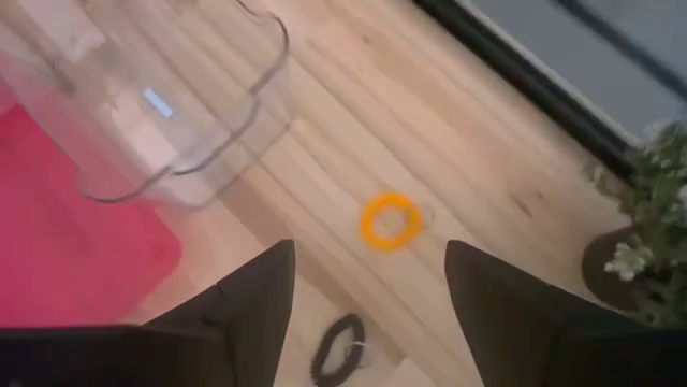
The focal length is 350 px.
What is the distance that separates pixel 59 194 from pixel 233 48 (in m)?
0.215

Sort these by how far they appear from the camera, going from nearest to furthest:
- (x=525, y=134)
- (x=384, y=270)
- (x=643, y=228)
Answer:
(x=643, y=228)
(x=384, y=270)
(x=525, y=134)

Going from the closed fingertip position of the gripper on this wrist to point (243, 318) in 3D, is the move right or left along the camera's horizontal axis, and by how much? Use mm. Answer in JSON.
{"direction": "left", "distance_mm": 28}

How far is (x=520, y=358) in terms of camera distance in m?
0.070

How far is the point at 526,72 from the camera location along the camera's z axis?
0.329 m

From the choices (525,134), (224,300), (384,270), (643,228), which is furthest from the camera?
(525,134)

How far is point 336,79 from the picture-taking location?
34.3cm

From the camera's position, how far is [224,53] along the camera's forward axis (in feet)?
1.143

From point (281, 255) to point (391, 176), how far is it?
0.242 m

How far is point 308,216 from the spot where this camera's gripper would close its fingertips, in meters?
0.211

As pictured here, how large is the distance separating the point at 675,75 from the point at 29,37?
65.5cm

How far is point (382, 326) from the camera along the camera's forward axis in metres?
0.297

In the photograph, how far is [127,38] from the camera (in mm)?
353

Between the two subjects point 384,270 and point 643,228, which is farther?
point 384,270

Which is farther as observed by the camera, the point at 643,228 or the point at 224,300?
the point at 643,228

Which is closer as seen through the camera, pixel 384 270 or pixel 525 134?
pixel 384 270

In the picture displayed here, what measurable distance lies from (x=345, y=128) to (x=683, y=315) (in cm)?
26.2

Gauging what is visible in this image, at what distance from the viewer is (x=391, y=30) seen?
1.165ft

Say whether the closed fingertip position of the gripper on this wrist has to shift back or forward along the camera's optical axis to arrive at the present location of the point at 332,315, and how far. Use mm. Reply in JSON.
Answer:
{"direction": "forward", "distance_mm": 190}

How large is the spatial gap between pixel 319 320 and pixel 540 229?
0.213 meters

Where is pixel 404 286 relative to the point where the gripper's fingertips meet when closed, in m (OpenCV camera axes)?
(0.045, 0.060, 0.194)

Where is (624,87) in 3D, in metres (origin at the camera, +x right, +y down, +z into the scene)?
(0.279, -0.106, 0.338)

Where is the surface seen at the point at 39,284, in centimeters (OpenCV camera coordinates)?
(-26.7, 7.8, 30.5)

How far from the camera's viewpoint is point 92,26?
0.357m

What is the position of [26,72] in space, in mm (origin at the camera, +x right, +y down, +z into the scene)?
(-316, -124, 347)

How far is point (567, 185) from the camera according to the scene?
319 millimetres

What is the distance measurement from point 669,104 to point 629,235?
0.143 meters
